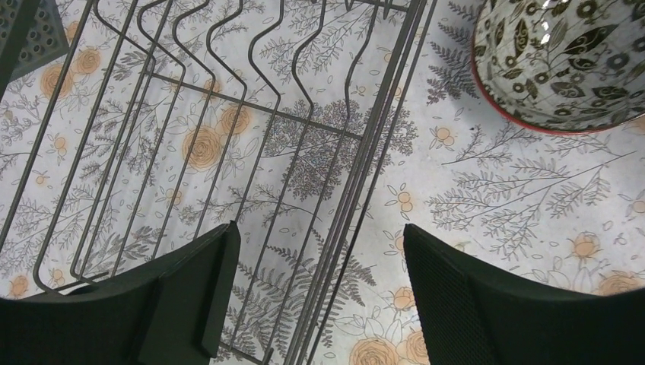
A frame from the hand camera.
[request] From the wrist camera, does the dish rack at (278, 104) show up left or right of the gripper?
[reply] left
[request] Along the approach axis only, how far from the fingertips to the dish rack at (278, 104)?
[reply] 162 mm
